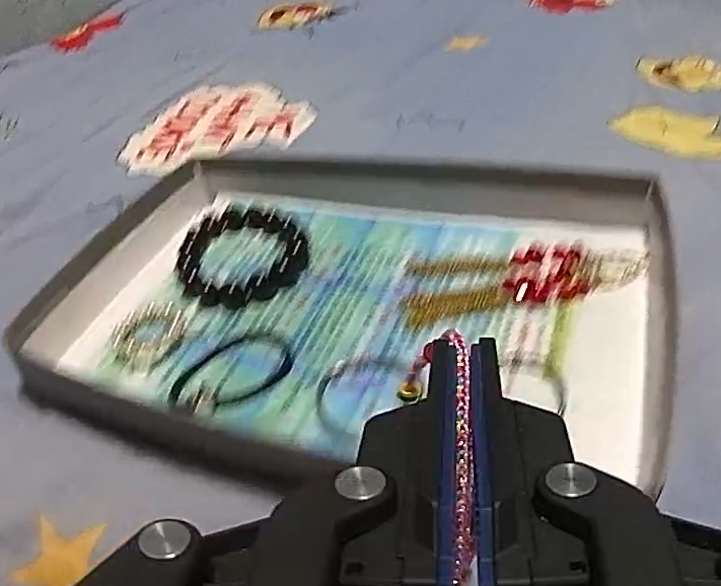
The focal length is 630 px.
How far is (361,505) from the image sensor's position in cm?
7.9

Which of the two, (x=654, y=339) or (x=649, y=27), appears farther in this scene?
(x=649, y=27)

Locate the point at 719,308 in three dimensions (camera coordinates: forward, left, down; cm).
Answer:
(26.1, -16.8, 1.2)

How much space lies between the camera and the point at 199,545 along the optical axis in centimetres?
7.4

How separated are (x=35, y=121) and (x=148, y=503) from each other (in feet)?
1.536

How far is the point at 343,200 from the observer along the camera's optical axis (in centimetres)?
37.4

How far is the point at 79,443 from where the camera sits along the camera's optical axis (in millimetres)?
259

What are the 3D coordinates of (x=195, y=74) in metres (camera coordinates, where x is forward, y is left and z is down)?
(0.597, 0.175, -0.217)

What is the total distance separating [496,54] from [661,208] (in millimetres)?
342

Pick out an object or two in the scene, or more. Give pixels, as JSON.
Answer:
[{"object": "pink beaded bracelet", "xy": [459, 457]}, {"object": "grey tray", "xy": [657, 313]}]

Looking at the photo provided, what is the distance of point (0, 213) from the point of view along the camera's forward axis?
0.429 meters

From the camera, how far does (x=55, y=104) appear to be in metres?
0.575

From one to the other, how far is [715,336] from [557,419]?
0.199 metres

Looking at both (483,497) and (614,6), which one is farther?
(614,6)

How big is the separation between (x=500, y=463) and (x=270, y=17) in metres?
0.752

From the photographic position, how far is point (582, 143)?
0.403 m

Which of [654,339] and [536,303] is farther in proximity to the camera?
[536,303]

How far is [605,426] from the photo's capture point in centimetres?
22.4
